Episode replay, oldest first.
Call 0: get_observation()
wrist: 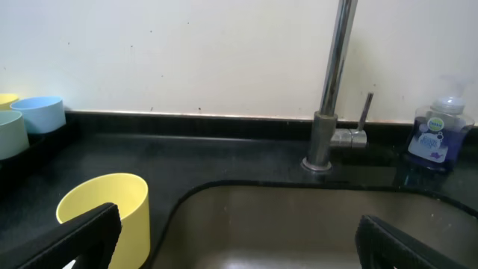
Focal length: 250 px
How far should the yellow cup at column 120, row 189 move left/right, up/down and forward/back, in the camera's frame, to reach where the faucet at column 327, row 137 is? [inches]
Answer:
right by 10.8 inches, up by 2.3 inches, forward by 5.0 inches
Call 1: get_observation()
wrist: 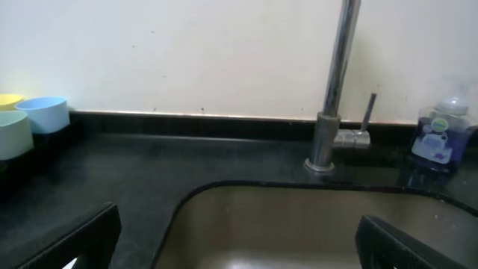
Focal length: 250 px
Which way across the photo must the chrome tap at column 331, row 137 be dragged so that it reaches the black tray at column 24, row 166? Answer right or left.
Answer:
left
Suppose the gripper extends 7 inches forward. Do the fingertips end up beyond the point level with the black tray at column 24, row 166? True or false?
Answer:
false
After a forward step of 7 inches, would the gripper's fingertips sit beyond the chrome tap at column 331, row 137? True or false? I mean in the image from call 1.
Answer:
false
